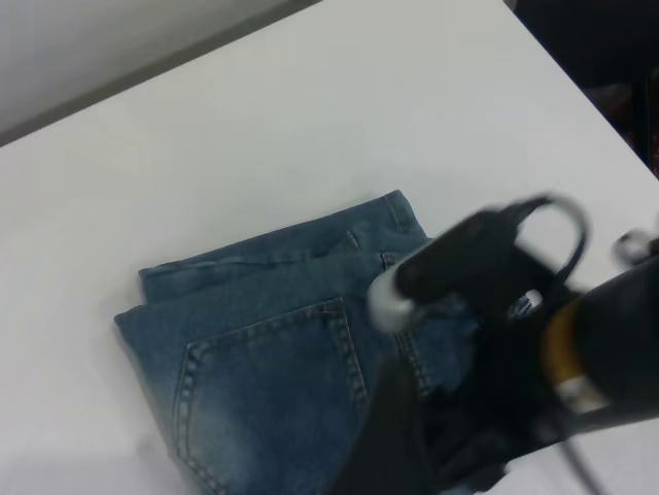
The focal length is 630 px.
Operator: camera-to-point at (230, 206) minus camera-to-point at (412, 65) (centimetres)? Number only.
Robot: -11.8
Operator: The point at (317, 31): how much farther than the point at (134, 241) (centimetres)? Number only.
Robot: 13.4
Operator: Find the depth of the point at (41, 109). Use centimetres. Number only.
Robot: 49.9
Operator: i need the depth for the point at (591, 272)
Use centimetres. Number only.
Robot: 52.7
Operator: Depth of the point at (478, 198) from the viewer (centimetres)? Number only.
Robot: 52.2
